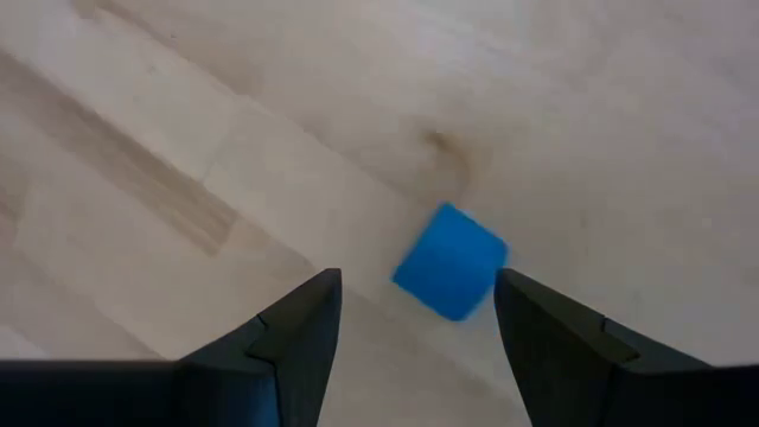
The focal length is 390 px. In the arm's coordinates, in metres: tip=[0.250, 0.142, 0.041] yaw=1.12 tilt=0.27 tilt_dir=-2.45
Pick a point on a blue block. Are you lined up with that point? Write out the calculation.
Blue block: at (454, 260)
Where the gripper would land: (431, 247)
Offset right in the picture ≈ 0.009 m
Offset up in the picture ≈ -0.005 m
Picture right, in the arm's axes = (cos(yaw), sin(yaw)) = (cos(1.12), sin(1.12)) = (0.436, 0.900)
Picture up, in the arm's axes = (-sin(yaw), cos(yaw)) = (-0.900, 0.436)
Move = offset right * picture right + offset up * picture up = 0.009 * (0.436, 0.900) + (-0.005) * (-0.900, 0.436) = (0.008, 0.006) m
Goal = tip + move = (0.250, 0.142) + (0.008, 0.006) = (0.258, 0.148) m
Distance to move = sqrt(0.008^2 + 0.006^2) = 0.010 m
Lined up (within 0.02 m)? 0.010 < 0.02, so yes
